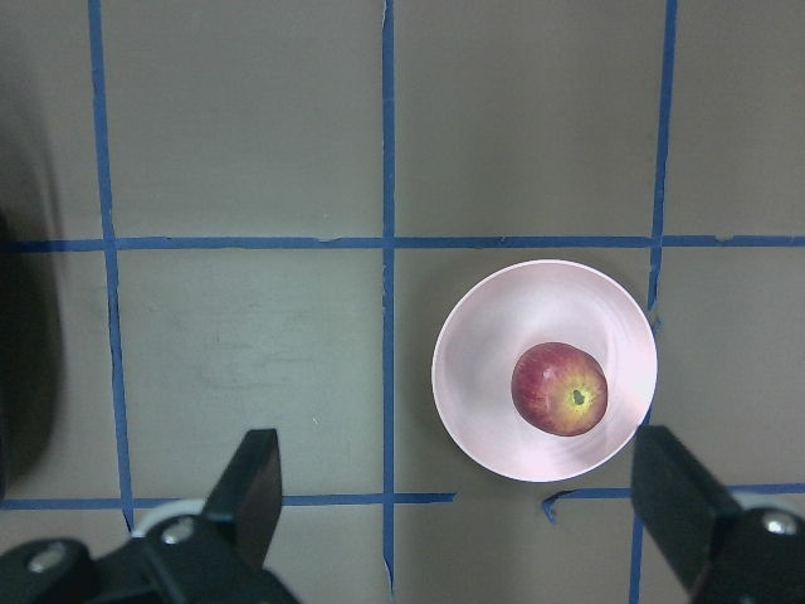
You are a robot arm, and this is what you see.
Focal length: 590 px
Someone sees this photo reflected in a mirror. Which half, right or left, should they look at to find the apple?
left
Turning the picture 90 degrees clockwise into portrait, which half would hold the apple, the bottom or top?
bottom
